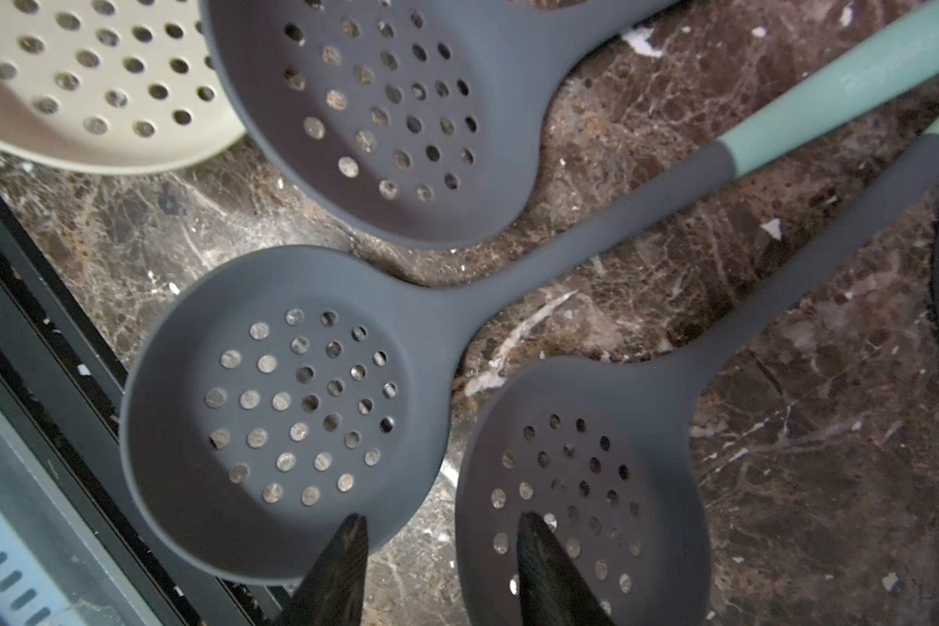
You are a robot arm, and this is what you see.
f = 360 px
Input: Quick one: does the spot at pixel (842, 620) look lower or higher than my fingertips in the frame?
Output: lower
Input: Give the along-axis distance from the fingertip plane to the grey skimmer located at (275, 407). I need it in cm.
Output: 3.9
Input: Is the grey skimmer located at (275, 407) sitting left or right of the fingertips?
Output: left
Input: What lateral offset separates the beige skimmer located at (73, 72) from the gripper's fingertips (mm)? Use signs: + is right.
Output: -120
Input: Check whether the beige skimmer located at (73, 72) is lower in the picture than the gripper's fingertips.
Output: no
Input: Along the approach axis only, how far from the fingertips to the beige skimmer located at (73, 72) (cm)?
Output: 7.5
